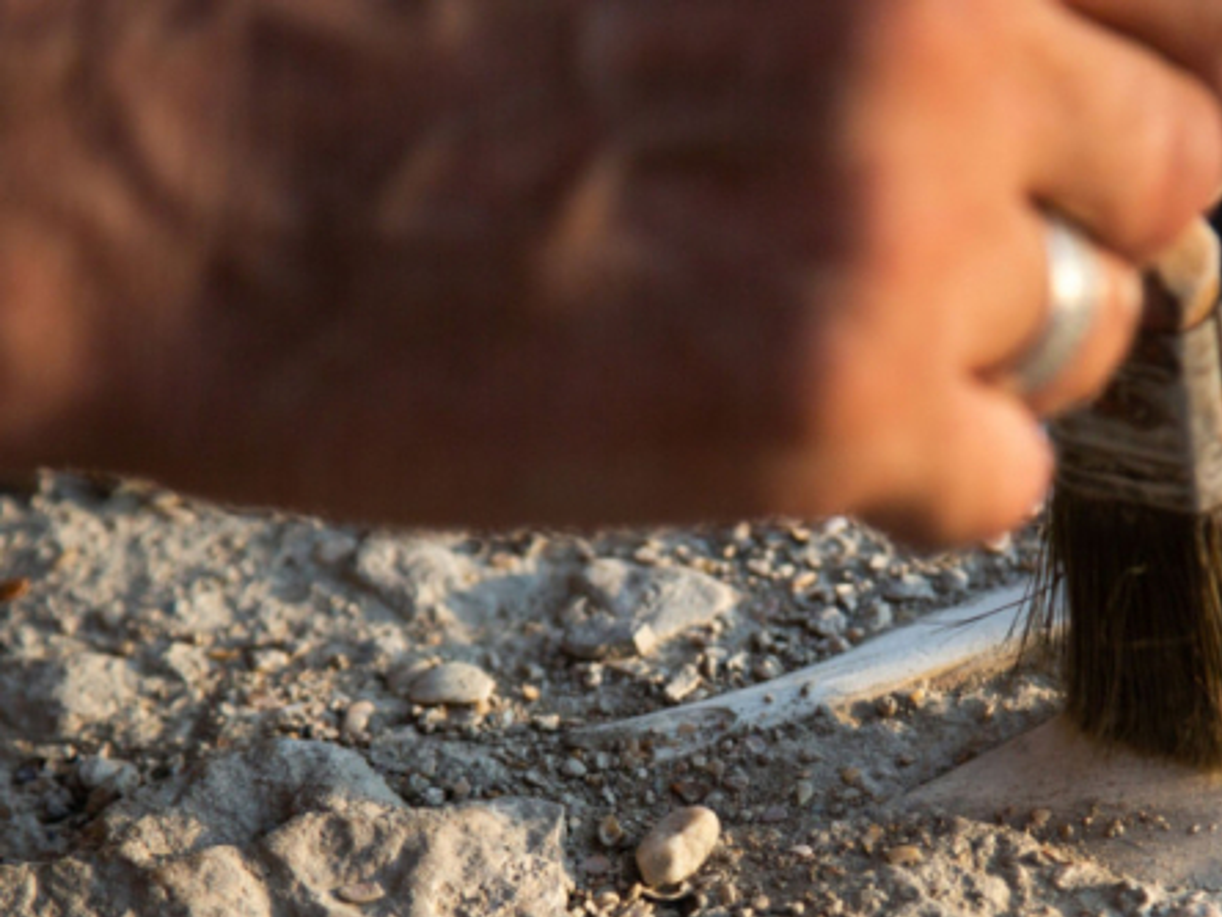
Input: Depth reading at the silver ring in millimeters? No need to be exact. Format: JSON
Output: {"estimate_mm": 302}
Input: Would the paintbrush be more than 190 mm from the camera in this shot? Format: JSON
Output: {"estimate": true}
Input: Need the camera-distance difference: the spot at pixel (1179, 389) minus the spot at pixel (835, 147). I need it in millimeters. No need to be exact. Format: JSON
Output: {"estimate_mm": 75}
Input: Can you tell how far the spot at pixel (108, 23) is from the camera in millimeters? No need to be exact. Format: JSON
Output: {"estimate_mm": 286}
